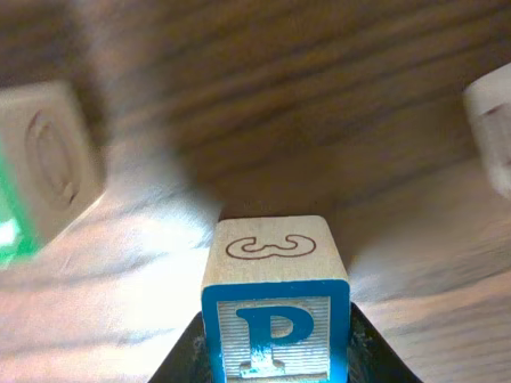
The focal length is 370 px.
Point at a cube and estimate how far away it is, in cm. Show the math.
Location: (276, 306)
Edges: (202, 307), (349, 302)
Span in pixels = sqrt((349 - 202)**2 + (307 - 302)**2) = 147 px
Actual span ~ 3.0 cm
Distance = focal length * actual span / span in pixels = 370 * 3.0 / 147 = 7.6 cm
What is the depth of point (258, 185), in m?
0.096
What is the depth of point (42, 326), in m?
0.115
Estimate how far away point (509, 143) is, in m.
0.078
